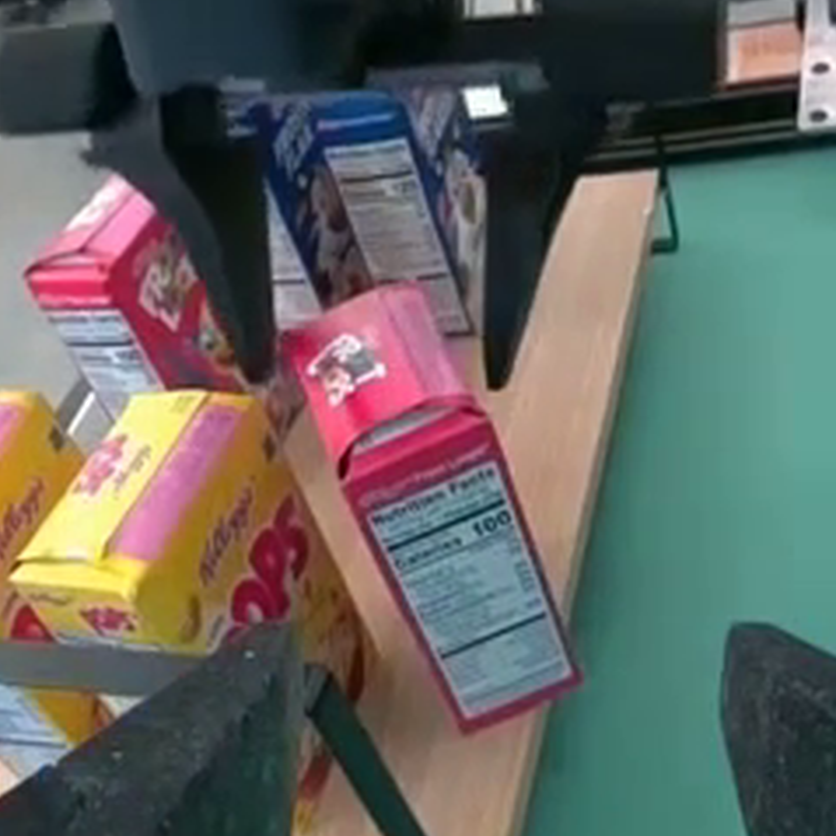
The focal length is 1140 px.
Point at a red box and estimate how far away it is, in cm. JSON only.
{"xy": [414, 445], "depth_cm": 27.9}
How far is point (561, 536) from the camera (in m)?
0.408
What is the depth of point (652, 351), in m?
0.529
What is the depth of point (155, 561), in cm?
27.7
